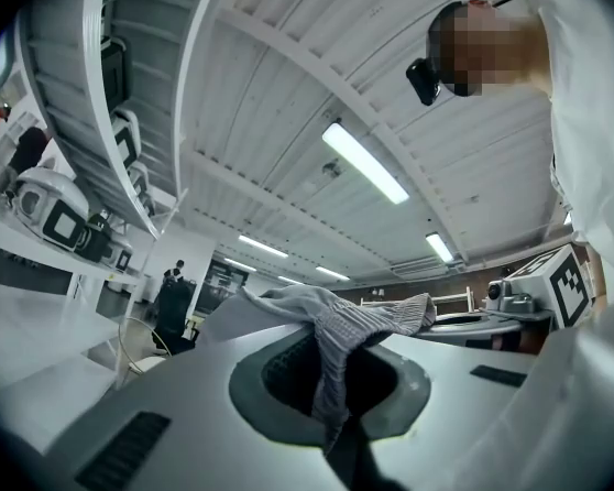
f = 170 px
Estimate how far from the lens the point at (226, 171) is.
about 2.29 meters
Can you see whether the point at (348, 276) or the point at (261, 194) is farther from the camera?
the point at (348, 276)
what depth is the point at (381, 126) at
about 1.18 meters
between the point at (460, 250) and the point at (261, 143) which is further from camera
the point at (460, 250)
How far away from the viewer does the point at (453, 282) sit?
about 3.09 meters
